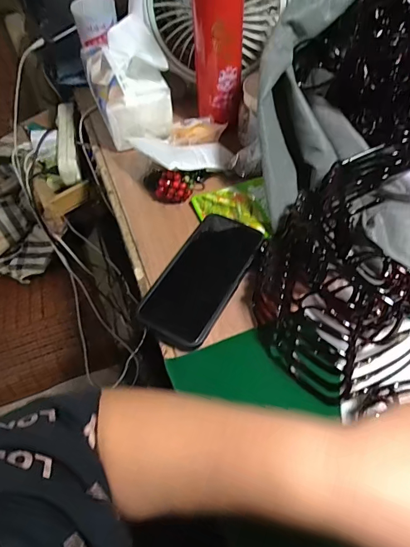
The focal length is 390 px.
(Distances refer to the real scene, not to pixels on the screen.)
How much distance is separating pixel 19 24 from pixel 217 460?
1.18 m

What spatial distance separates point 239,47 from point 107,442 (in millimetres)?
497

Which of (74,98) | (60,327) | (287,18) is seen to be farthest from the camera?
(60,327)

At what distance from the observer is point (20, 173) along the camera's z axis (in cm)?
74.2

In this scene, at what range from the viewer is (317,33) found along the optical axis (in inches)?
17.00

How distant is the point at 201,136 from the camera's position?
0.52 meters

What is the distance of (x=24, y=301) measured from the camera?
35.16 inches

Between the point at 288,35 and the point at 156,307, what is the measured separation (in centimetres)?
33.2

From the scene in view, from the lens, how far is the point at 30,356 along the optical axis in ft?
2.71

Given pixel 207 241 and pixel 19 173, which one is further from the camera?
pixel 19 173

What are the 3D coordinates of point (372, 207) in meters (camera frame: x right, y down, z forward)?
(0.193, -0.076, 0.446)

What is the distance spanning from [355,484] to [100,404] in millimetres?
163

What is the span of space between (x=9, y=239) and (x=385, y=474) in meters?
0.94

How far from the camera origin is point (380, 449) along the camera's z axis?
19.2 centimetres

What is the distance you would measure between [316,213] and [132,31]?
16.08 inches

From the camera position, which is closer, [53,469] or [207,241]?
[53,469]

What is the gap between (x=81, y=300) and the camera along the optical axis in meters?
0.85

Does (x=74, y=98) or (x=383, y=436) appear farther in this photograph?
(x=74, y=98)

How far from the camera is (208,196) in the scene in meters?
0.51

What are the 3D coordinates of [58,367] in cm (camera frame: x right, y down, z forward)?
(-31.5, 20.2, 83.6)

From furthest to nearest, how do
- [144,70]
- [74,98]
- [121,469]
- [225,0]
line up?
[74,98]
[144,70]
[225,0]
[121,469]

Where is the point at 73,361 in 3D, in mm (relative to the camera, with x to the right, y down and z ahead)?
(-286, 190, 842)

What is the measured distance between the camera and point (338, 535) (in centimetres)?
18.5
